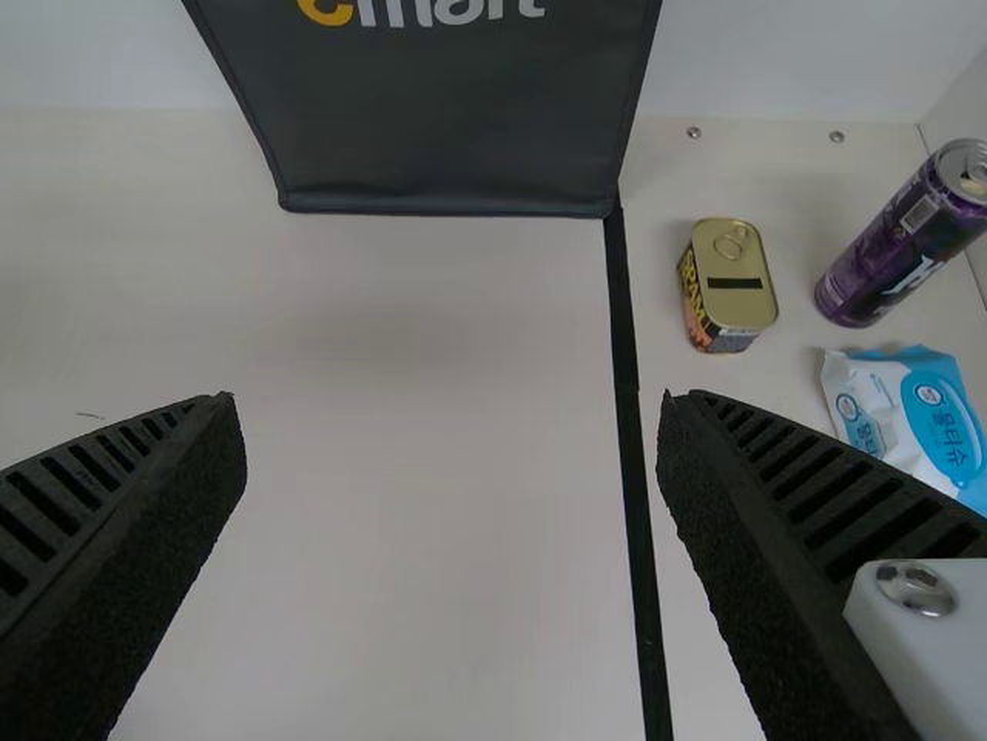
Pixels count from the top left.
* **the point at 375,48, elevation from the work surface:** 15.9 cm
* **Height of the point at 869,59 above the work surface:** 6.8 cm
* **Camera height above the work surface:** 43.5 cm
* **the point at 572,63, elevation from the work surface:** 14.9 cm
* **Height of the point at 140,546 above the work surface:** 35.3 cm
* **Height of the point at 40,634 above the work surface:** 36.7 cm
